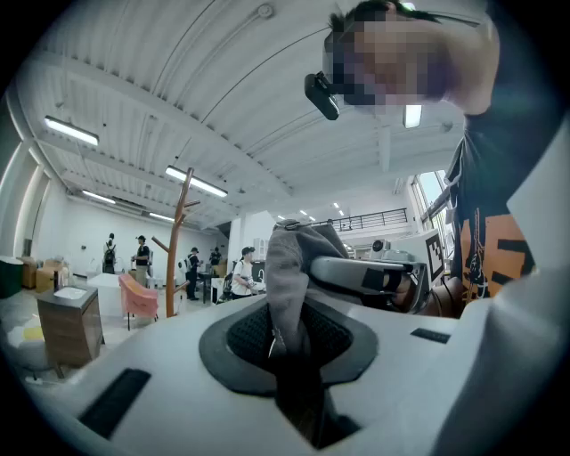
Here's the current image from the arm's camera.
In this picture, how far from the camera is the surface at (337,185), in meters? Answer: 2.480m
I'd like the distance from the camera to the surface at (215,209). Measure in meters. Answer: 3.940m
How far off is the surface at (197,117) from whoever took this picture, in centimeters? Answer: 120.7cm
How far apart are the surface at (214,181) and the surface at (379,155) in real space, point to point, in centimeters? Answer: 319.9cm
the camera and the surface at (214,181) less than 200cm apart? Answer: No
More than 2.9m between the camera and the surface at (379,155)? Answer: No
